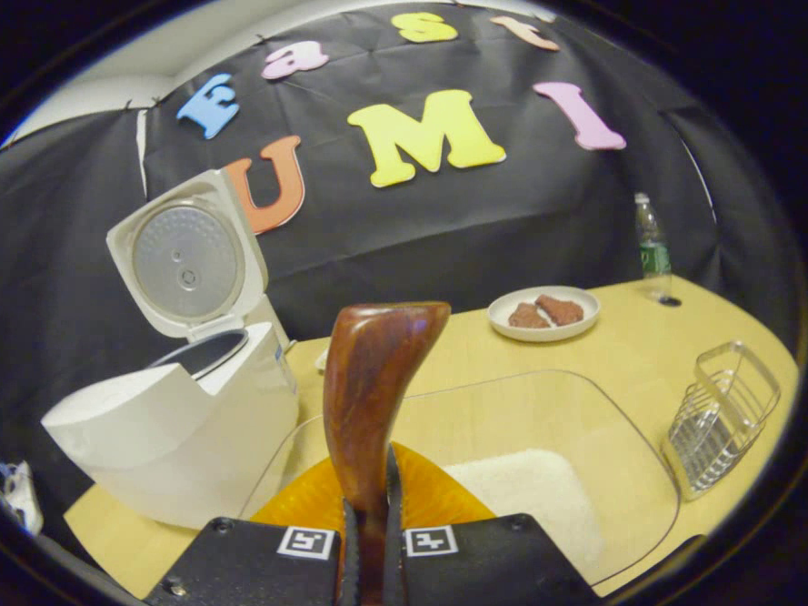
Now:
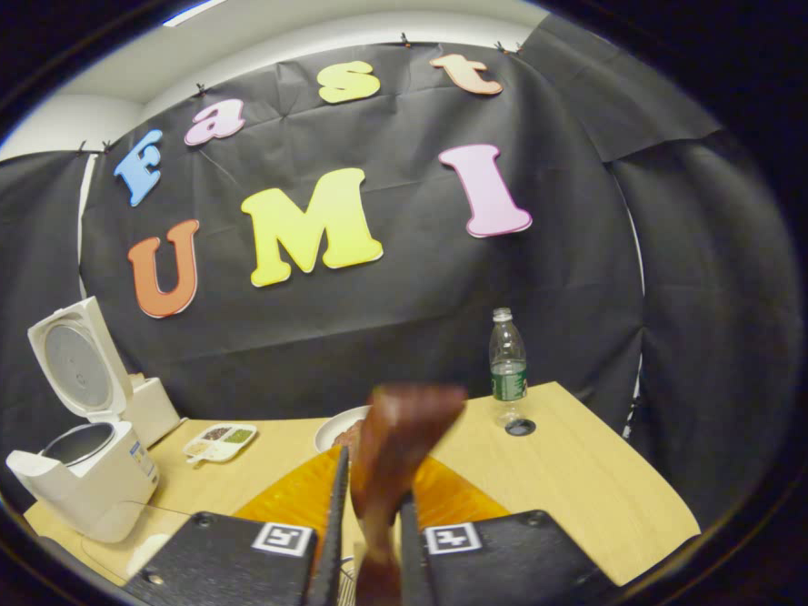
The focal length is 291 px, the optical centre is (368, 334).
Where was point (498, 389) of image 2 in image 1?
[651, 261]
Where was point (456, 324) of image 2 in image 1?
[580, 225]
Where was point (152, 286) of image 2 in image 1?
[246, 203]
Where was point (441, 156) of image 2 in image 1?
[534, 87]
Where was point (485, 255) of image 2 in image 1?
[595, 164]
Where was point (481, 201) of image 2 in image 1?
[581, 122]
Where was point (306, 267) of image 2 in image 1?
[432, 167]
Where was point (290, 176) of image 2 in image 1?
[395, 95]
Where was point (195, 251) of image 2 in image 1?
[299, 163]
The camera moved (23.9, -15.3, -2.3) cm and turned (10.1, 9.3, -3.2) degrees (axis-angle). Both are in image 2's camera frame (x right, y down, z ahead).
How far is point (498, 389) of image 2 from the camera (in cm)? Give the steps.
In image 1: (651, 261)
Lens distortion: too large to triangulate
Depth by eye ~ 45.8 cm
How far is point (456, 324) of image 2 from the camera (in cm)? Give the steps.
In image 1: (580, 225)
Lens distortion: too large to triangulate
Depth by eye ~ 69.7 cm
